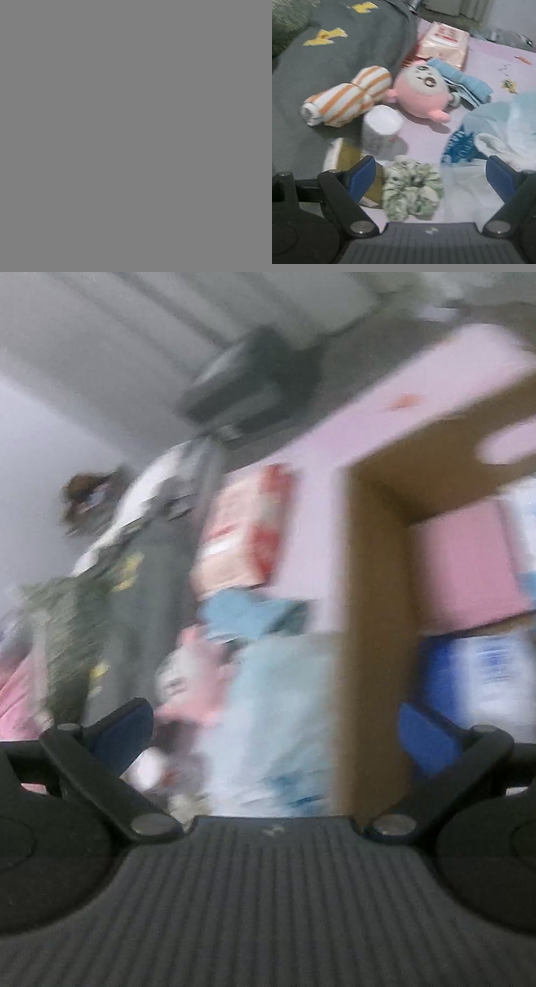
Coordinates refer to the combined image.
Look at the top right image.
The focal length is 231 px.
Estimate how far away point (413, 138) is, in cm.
35.1
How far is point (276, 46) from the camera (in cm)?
36.2
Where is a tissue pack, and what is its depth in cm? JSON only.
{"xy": [444, 43], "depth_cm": 51.1}
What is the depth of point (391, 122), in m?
0.284
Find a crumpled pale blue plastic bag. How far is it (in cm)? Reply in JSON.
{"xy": [515, 130], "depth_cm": 27.7}
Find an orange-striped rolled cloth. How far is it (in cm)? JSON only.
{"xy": [348, 99], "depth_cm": 24.8}
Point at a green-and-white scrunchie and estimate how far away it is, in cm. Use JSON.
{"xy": [411, 191], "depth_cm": 25.5}
